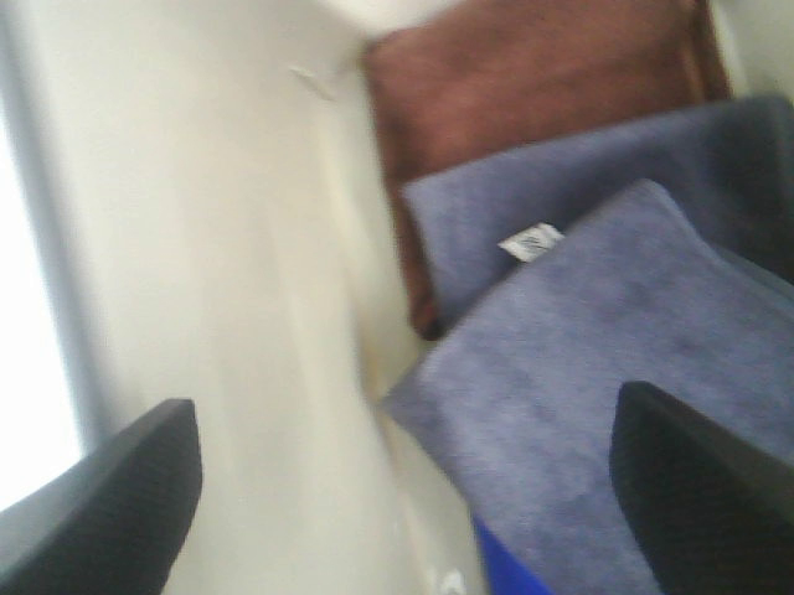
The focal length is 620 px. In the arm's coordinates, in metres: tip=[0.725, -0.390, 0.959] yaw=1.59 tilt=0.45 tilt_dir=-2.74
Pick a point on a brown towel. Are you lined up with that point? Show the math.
Brown towel: pixel (534, 74)
Spot straight below the gripper: (449, 369)
Error right in the picture ≈ 0.037 m
Error up in the picture ≈ 0.139 m
Picture right, in the arm's axes = (cos(yaw), sin(yaw)) = (cos(1.59), sin(1.59)) = (-0.019, 1.000)
Picture up, in the arm's axes = (-sin(yaw), cos(yaw)) = (-1.000, -0.019)
Move = error right * picture right + error up * picture up = 0.037 * (-0.019, 1.000) + 0.139 * (-1.000, -0.019) = (-0.140, 0.034) m
New position = tip + move = (0.725, -0.390) + (-0.140, 0.034) = (0.585, -0.356) m
Distance to move = sqrt((-0.140)^2 + 0.034^2) = 0.144 m
Lined up (within 0.02 m)? 0.144 >= 0.02, so no
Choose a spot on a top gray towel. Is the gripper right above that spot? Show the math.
Top gray towel: pixel (583, 372)
Spot straight below the gripper: (449, 369)
Error right in the picture ≈ 0.053 m
Error up in the picture ≈ 0.000 m
Picture right, in the arm's axes = (cos(yaw), sin(yaw)) = (cos(1.59), sin(1.59)) = (-0.019, 1.000)
Picture up, in the arm's axes = (-sin(yaw), cos(yaw)) = (-1.000, -0.019)
Move = error right * picture right + error up * picture up = 0.053 * (-0.019, 1.000) + 0.000 * (-1.000, -0.019) = (-0.001, 0.053) m
New position = tip + move = (0.725, -0.390) + (-0.001, 0.053) = (0.724, -0.337) m
Distance to move = sqrt((-0.001)^2 + 0.053^2) = 0.053 m
Lined up (within 0.02 m)? 0.053 >= 0.02, so no
